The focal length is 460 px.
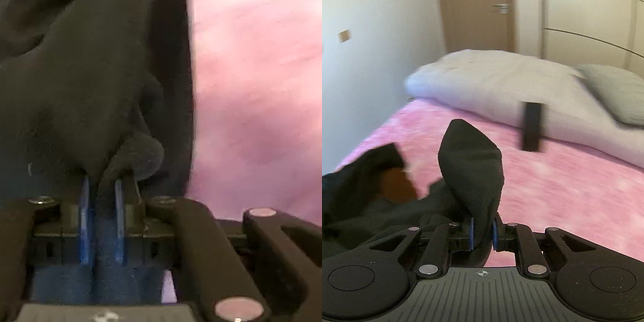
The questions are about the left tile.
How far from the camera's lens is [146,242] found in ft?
0.340

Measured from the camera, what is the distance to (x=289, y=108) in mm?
434

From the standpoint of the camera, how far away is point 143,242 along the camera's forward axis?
0.104 meters

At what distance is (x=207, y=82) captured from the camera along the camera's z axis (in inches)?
17.74

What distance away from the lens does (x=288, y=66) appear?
1.506ft

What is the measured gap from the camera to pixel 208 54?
46.9 centimetres

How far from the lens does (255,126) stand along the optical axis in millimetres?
425
